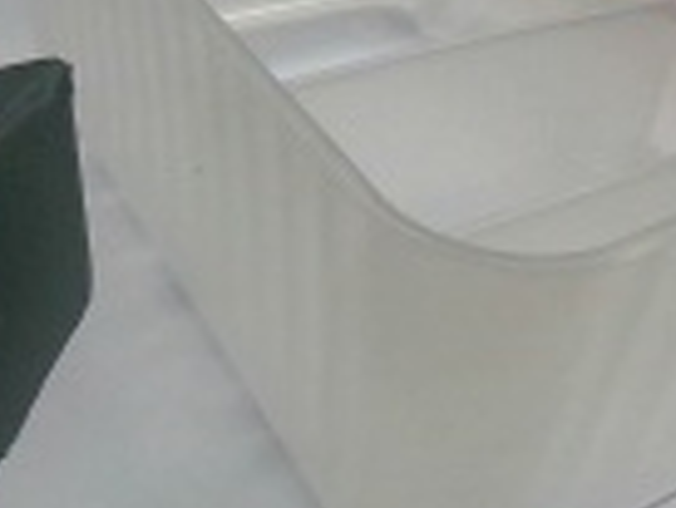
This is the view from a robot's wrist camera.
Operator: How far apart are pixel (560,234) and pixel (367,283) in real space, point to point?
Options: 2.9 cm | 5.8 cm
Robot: 5.8 cm
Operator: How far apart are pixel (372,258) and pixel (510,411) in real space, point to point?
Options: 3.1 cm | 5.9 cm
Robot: 3.1 cm
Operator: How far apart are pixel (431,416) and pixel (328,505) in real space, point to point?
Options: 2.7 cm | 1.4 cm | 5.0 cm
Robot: 5.0 cm
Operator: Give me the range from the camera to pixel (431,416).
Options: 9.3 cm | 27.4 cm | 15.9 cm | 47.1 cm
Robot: 15.9 cm
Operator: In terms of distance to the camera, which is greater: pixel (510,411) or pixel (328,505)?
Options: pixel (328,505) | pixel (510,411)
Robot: pixel (328,505)
